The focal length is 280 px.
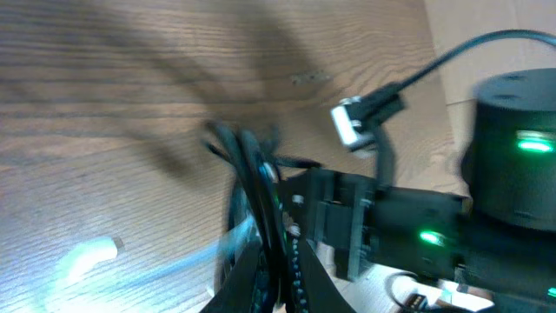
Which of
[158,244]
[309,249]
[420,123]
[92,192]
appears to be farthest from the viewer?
[420,123]

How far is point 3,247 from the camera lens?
0.195 meters

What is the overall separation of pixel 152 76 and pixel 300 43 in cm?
22.0

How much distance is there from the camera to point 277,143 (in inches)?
14.26

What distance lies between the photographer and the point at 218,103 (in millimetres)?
313

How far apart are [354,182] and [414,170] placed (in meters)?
0.482

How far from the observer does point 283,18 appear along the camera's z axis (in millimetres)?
390

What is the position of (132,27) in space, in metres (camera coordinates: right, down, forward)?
(-0.139, -0.122, 0.263)

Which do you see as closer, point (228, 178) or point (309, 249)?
point (309, 249)

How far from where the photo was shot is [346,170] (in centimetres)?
44.6

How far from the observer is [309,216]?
0.572 feet

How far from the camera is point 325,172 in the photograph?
0.600 feet

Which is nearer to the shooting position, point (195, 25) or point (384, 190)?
point (384, 190)

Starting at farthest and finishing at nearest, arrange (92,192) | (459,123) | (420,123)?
(459,123), (420,123), (92,192)

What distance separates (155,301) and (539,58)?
0.828 metres

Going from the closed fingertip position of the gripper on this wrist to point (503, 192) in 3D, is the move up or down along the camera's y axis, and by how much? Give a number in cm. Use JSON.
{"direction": "up", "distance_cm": 1.8}

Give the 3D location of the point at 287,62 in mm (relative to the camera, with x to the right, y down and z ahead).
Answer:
(9, -130, 386)

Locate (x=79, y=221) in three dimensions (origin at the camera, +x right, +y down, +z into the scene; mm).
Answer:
(-160, 51, 223)

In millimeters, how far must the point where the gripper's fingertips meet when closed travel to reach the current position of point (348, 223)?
85

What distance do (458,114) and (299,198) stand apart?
0.730 meters

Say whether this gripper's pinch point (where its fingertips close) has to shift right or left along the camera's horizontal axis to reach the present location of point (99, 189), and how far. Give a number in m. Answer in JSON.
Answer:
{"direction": "left", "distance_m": 0.150}

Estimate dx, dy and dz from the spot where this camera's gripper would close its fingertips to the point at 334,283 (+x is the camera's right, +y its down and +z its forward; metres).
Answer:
(0.080, 0.147, 0.309)

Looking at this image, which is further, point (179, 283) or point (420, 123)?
point (420, 123)

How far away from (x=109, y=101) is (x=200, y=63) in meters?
0.100

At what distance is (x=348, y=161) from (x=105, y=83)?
1.124 ft

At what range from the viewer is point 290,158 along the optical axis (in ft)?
1.212

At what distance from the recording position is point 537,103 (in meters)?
0.112
